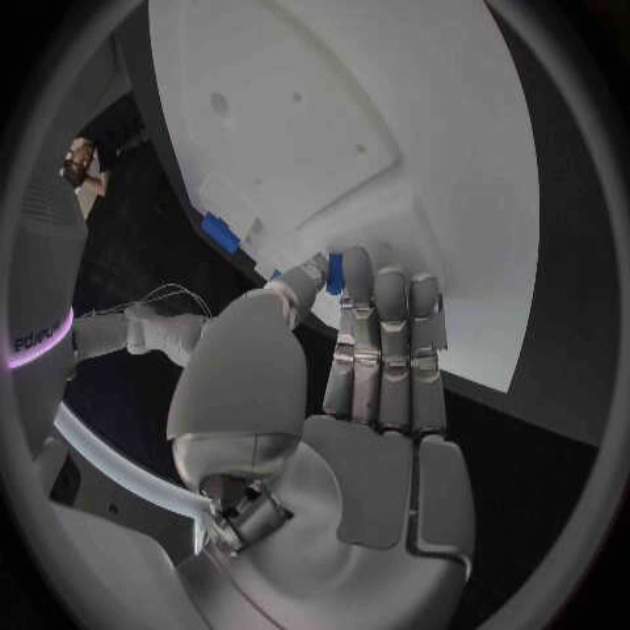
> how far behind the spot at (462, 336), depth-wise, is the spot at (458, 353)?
It's 2.3 centimeters deeper.
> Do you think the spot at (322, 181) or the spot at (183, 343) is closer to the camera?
It looks like the spot at (322, 181) is nearer.
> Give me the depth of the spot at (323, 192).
About 8.8 centimeters.
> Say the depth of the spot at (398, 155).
About 5.9 centimeters.
